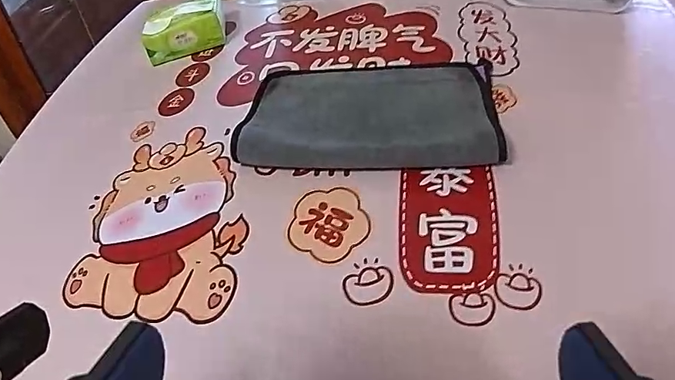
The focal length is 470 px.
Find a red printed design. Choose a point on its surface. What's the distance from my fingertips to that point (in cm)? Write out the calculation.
Where the fingertips would meet: at (365, 316), depth ~ 12.9 cm
Red printed design: at (352, 38), depth ~ 70.0 cm
Forward = object depth - fingertip depth = 70.0 - 12.9 = 57.1 cm
Right of the fingertips ~ -1.4 cm
Down from the fingertips ~ -26.5 cm
Straight-line distance = sqrt(forward**2 + right**2 + down**2) = sqrt(57.1**2 + (-1.4)**2 + (-26.5)**2) = 63.0 cm
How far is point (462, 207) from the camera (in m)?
0.457
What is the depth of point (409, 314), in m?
0.387
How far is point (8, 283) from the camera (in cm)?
44.5
